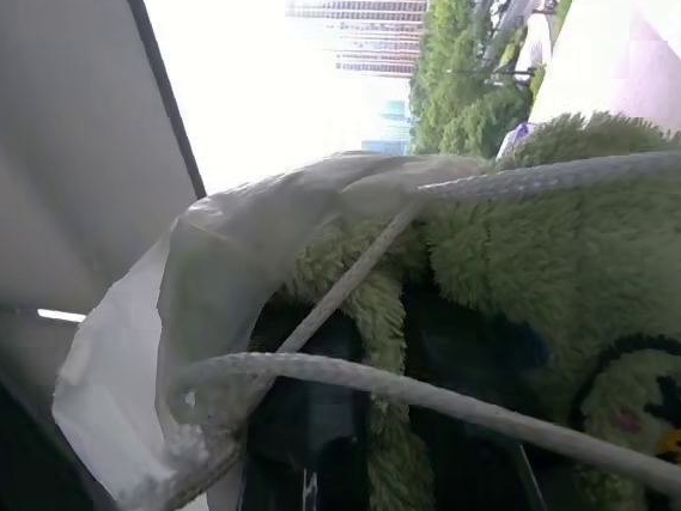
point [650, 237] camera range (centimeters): 7.0
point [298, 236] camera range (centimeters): 8.4
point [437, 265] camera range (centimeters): 7.7
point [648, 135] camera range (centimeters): 7.5
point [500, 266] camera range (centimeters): 7.4
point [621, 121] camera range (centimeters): 7.6
